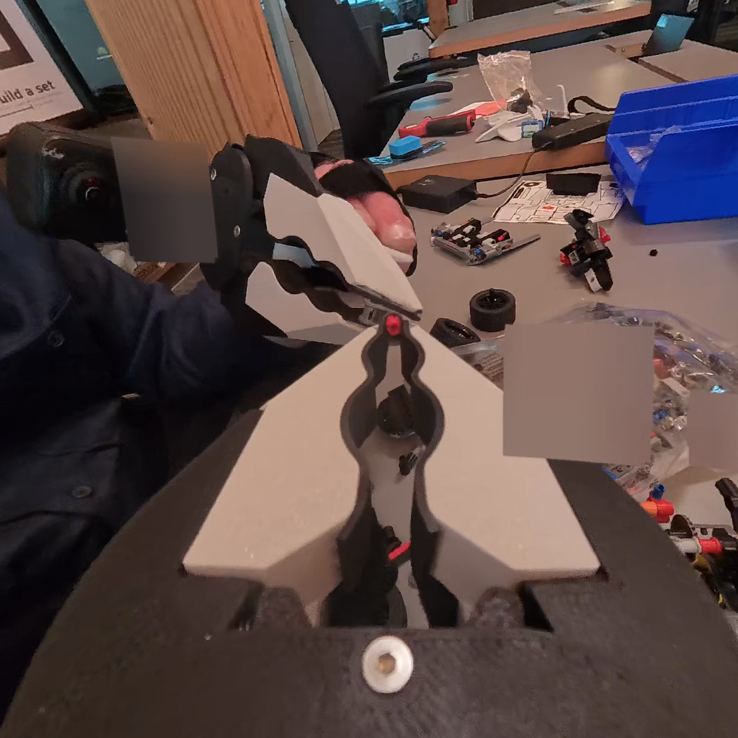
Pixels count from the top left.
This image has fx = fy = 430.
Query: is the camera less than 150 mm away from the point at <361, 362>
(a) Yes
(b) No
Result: a
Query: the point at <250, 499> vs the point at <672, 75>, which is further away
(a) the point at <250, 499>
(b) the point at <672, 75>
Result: b
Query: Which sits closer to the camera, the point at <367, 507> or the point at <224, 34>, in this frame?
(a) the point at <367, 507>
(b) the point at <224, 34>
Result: a
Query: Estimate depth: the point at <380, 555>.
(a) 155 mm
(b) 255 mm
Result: b
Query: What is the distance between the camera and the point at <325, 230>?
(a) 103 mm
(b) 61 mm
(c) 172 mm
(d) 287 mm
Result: c
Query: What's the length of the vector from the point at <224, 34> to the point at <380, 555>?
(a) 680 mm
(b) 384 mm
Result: a
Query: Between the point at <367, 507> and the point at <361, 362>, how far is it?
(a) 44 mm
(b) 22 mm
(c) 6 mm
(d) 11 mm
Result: a
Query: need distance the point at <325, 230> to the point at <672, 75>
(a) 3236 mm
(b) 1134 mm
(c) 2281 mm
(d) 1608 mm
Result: b
